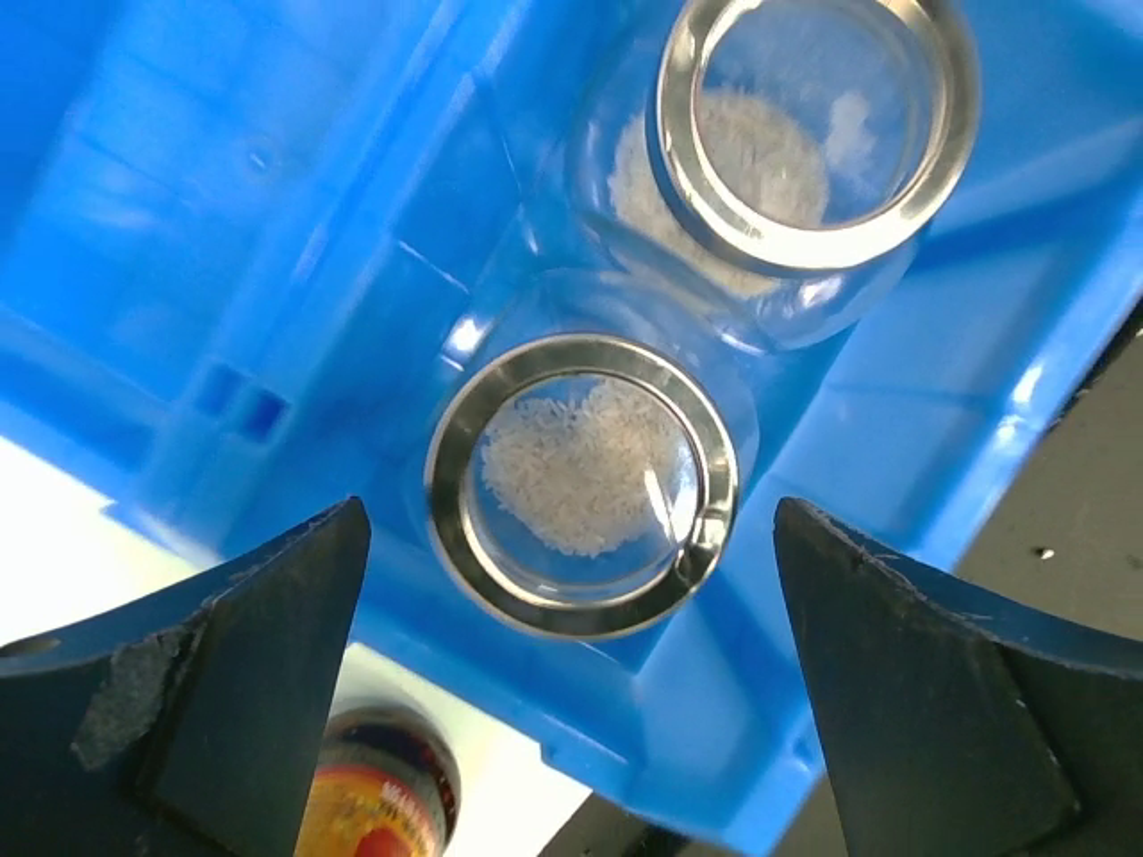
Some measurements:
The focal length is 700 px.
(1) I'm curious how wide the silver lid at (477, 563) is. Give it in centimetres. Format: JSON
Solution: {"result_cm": 6.6}
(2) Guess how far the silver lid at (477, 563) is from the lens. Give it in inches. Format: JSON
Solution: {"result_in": 5.9}
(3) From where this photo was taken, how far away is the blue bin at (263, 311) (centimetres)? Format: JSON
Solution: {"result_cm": 14.1}
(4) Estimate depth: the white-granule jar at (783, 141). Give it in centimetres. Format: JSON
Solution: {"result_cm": 14.9}
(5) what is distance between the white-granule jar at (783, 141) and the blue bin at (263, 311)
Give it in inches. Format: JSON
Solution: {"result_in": 4.5}
